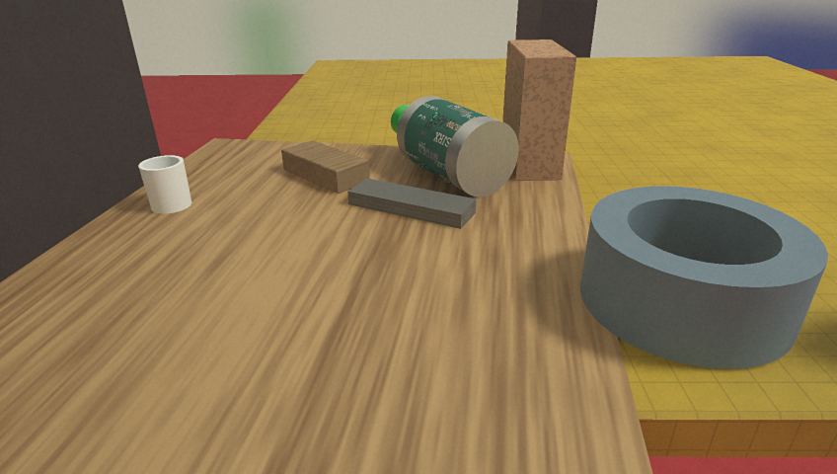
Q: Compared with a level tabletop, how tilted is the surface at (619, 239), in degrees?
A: 0
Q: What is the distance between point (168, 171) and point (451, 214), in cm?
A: 21.7
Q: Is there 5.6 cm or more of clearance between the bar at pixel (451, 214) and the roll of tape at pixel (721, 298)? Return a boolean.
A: true
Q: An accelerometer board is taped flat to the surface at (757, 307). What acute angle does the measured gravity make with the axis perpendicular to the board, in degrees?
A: 90
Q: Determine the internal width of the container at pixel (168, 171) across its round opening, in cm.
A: 2.7
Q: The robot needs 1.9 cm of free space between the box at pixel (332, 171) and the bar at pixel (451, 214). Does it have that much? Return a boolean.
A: false
